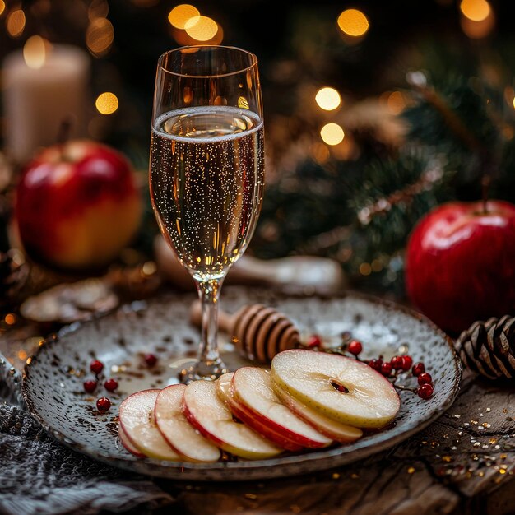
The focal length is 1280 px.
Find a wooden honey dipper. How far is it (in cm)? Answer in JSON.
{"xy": [255, 330], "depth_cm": 75.5}
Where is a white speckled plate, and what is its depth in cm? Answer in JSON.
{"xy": [180, 340], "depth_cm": 79.2}
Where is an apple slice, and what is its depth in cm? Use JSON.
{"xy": [326, 382], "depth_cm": 66.3}
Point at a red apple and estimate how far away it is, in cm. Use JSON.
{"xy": [77, 206], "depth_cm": 91.7}
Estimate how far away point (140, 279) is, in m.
0.905
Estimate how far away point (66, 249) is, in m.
0.932
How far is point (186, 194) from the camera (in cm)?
67.8
